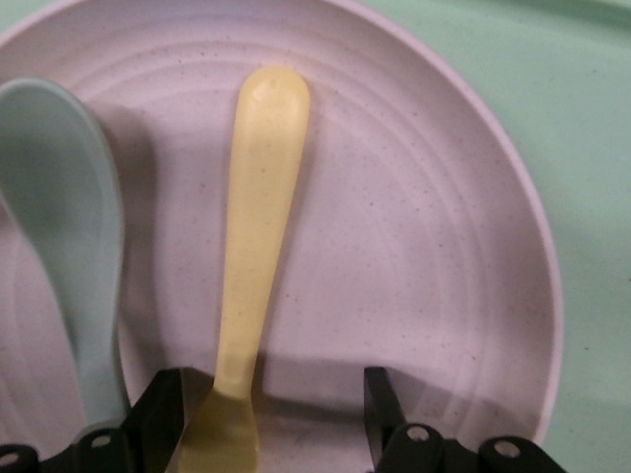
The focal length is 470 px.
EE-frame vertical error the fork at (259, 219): Up by 2.5 in.
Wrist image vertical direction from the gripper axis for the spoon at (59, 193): Up.
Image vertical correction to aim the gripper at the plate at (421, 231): Up.
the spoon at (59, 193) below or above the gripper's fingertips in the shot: Above.
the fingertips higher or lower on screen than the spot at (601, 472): Higher.
